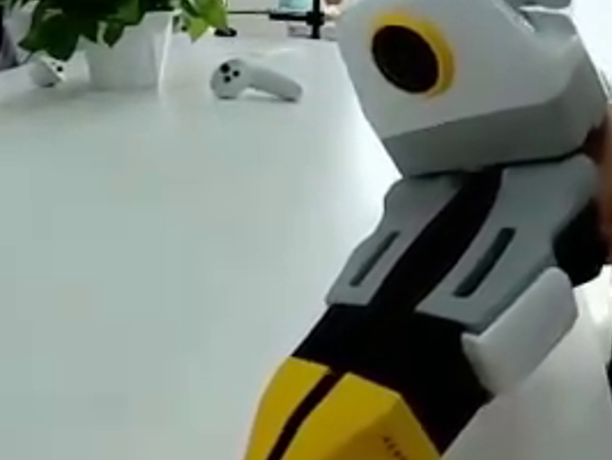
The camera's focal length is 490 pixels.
how far away is point 302,454 from the camera in this shot
Answer in a sentence.
Answer: Along the camera's viewing axis, point 302,454 is 10.8 centimetres out.
What depth does the camera see point 553,261 at? Answer in a sentence.
Answer: Measured from the camera, point 553,261 is 10.6 centimetres away.
Depth of point 102,359 from the viewer? Answer in a sentence.
Answer: The depth of point 102,359 is 19.6 centimetres.
For this photo, is point 341,401 or point 65,405 closer to the camera? Answer in a sentence.
Answer: Looking at point 341,401 and point 65,405, what sits nearer the lens is point 341,401.
Need depth of point 541,224 from the camera. Answer in a sentence.
Answer: Measured from the camera, point 541,224 is 11.4 centimetres away.
How far from point 341,401 is point 539,231? Answer in a sentence.
Answer: Between point 539,231 and point 341,401, the distance is 6.5 centimetres.
